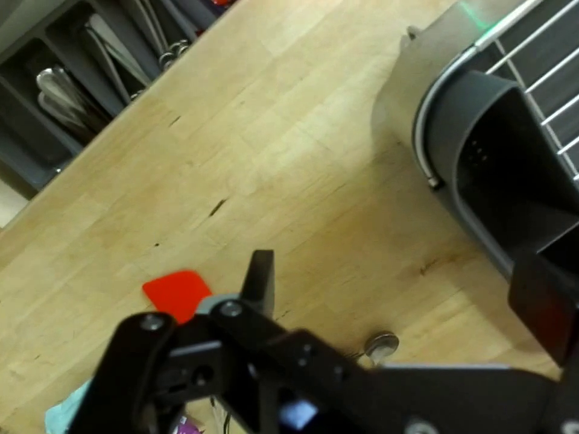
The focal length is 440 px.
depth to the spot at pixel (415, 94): 23.4 centimeters
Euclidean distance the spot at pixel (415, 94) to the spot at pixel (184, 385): 18.7 centimeters
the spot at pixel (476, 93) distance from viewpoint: 20.3 centimeters
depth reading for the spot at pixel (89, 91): 47.4 centimeters
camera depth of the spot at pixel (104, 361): 9.6 centimeters
